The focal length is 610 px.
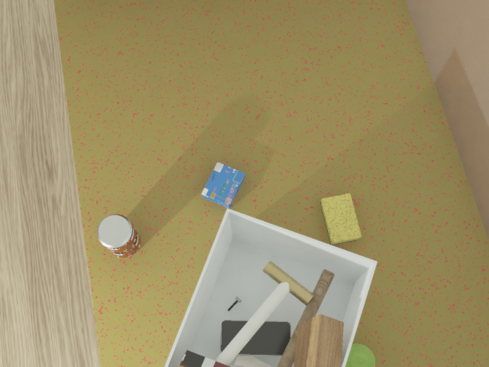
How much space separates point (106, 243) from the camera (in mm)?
1263

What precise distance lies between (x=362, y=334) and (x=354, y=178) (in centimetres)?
35.4

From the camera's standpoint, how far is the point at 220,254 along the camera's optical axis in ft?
4.150

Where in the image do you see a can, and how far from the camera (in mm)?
(118, 235), 1268 mm

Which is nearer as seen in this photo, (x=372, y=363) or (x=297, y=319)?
(x=372, y=363)

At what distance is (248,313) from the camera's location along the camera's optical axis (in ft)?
4.326

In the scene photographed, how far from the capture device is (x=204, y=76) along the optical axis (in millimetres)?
1507

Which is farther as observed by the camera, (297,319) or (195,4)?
(195,4)

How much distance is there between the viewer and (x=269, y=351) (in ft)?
4.042

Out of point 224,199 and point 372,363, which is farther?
point 224,199

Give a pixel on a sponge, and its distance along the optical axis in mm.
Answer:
(340, 219), 1359 mm

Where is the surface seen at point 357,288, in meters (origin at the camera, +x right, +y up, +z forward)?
(0.233, -0.215, 1.244)

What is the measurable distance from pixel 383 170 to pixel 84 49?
0.802m

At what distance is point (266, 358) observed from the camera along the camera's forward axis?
128.8 centimetres

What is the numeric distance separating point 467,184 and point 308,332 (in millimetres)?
558

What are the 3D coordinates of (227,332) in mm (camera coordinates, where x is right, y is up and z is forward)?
(-35, -304, 1237)

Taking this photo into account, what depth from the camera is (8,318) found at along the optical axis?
6.618 feet

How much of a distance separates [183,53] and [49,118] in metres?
0.921

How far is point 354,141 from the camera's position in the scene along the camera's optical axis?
1.446 meters
